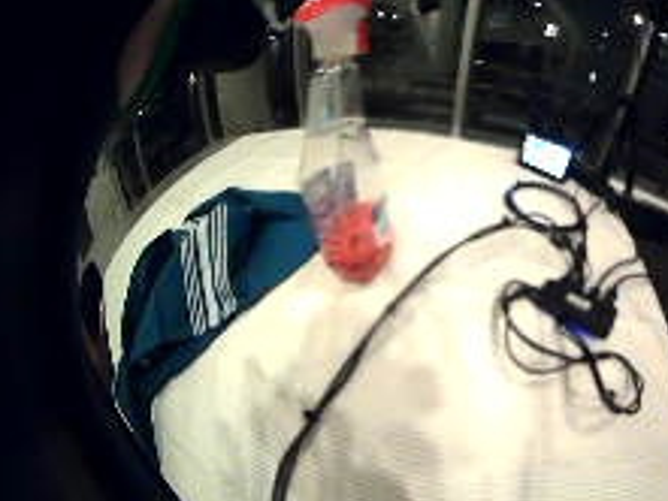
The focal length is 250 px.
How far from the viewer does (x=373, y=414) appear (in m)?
0.18

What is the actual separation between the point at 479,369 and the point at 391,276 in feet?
0.47

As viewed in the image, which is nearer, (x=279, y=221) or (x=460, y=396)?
(x=460, y=396)

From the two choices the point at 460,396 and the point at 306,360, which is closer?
the point at 460,396

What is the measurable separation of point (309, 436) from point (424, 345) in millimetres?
137

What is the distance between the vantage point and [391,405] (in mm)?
182

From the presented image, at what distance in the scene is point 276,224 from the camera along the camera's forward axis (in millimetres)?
407

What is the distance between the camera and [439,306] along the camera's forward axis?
0.777 feet

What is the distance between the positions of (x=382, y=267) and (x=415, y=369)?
0.12m

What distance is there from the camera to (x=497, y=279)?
0.24 metres

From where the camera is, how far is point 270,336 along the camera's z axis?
0.869 ft

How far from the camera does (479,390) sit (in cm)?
16.4

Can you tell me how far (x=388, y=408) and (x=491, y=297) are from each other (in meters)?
0.16

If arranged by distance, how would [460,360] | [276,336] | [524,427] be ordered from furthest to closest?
[276,336], [460,360], [524,427]

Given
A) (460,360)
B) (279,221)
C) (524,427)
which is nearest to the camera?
(524,427)

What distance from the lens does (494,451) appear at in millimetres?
123

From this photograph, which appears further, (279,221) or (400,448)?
(279,221)

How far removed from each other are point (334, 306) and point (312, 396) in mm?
99

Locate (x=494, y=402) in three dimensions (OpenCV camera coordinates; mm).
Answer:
(116, 133, 151)

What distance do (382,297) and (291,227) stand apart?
7.56 inches

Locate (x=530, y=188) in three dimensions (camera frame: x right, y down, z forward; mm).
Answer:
(344, -118, 337)

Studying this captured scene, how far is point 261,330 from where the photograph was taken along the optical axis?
0.899 ft

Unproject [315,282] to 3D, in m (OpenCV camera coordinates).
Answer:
(-0.023, 0.037, 0.303)
